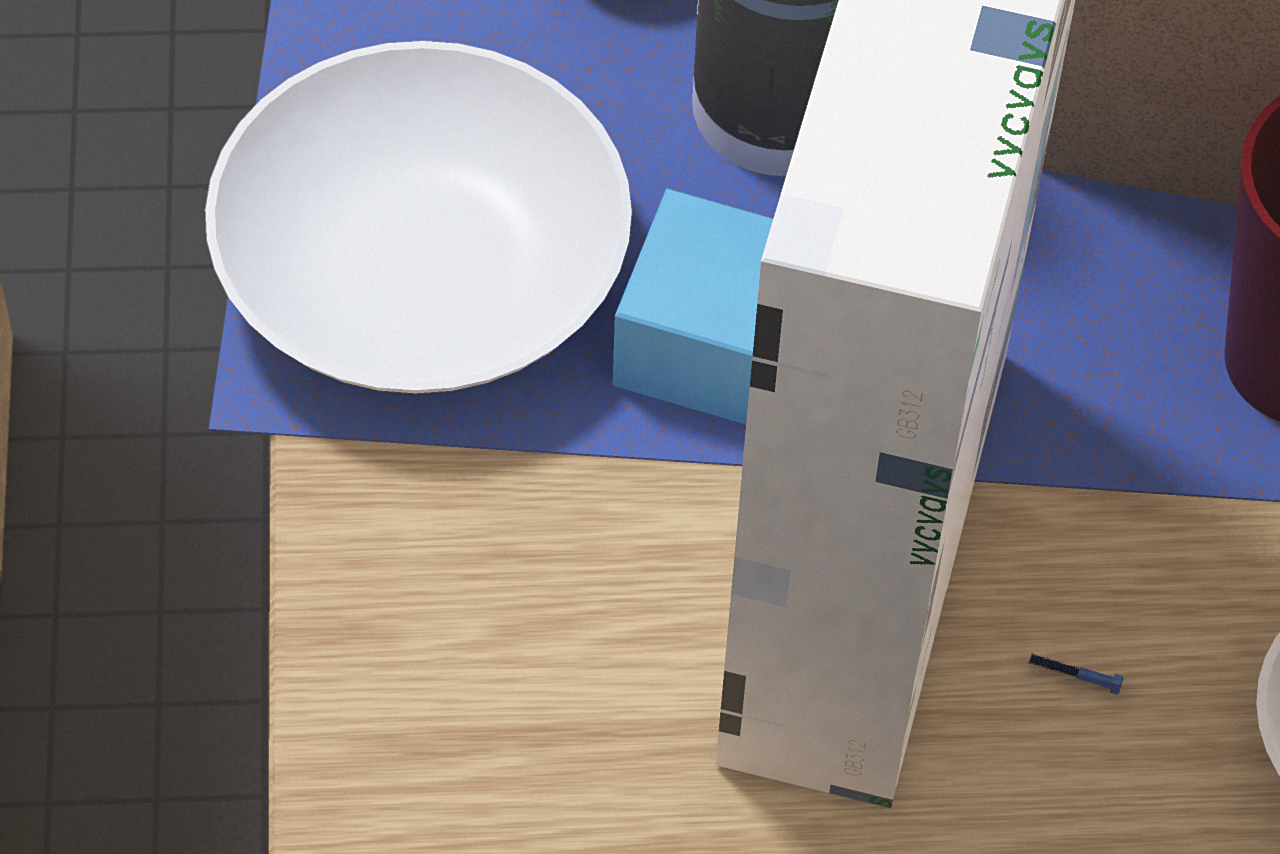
Query: does the camera sit more than 3 meters from the block at (693, 307)
A) Yes
B) No
Result: B
Query: Which is closer to where the photo was taken from, the box at (878, 375) or the bowl at (418, 216)?
A) the bowl
B) the box
Result: B
Query: quick check: pixel (105, 806) or the bolt at (1080, 673) closer to cam?
A) the bolt at (1080, 673)
B) pixel (105, 806)
Result: A
Query: For this image, determine the depth of pixel (828, 15).
A) 2.02 meters
B) 1.23 meters
C) 0.75 meters
Result: B
Query: Please verify whether the lens is less than 2 meters from pixel (929, 500).
A) No
B) Yes
Result: B
Query: please estimate depth for pixel (974, 475)
A) 0.57 meters
B) 2.63 meters
C) 0.27 meters
D) 1.23 meters
Result: D
Query: What is the depth value of pixel (1276, 98)?
A) 1.19 meters
B) 1.69 meters
Result: A
